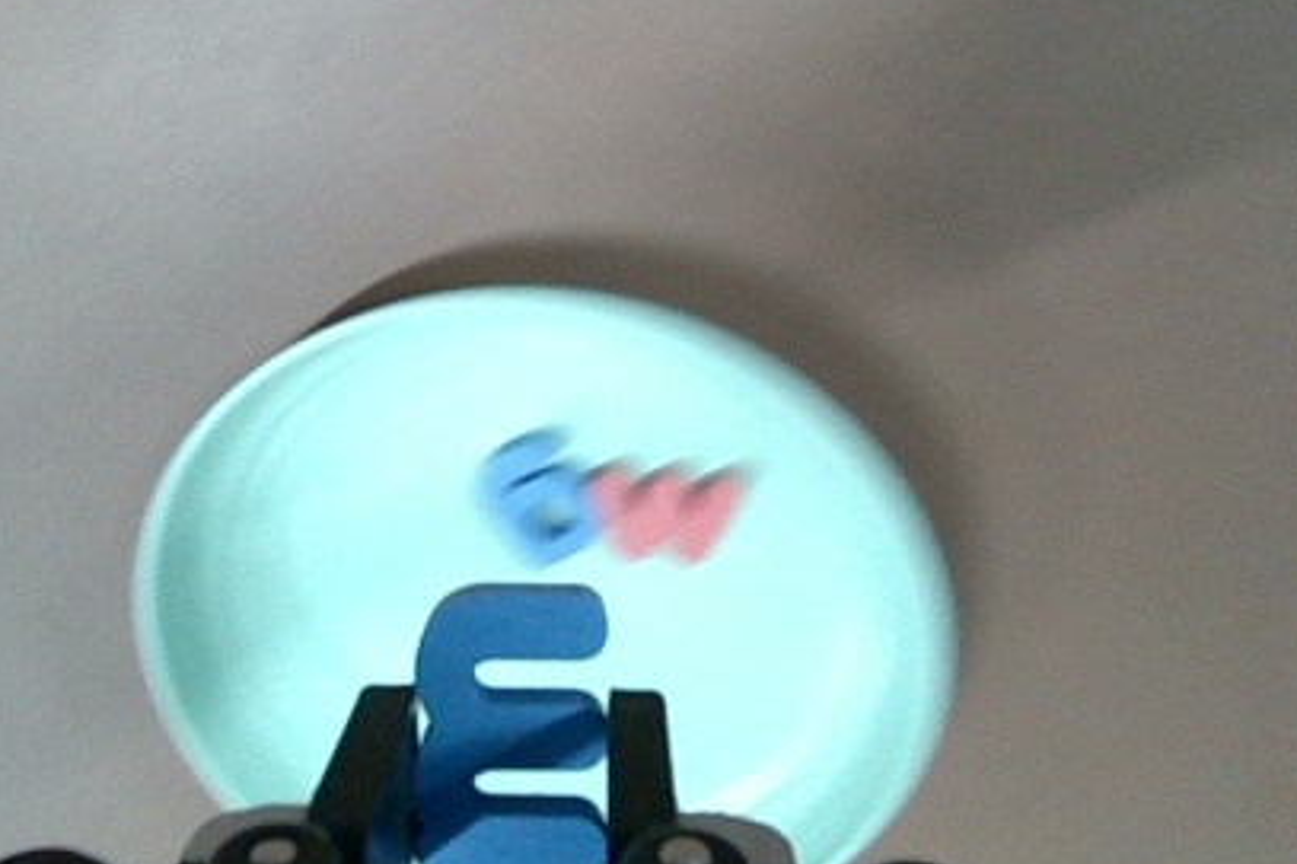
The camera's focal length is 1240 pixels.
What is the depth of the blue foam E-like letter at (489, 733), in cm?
14.9
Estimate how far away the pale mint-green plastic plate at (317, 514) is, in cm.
29.5
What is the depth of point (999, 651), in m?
0.324
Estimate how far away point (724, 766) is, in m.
0.339
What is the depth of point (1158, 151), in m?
0.269
